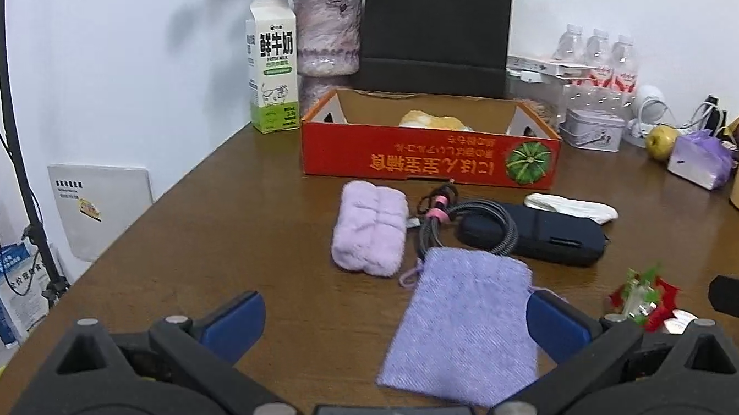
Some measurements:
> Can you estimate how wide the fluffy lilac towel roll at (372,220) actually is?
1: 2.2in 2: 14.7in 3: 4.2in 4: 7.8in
1
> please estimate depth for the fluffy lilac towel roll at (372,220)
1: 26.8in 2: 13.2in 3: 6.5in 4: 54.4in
2
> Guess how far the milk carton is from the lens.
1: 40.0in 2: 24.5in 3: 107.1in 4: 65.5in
2
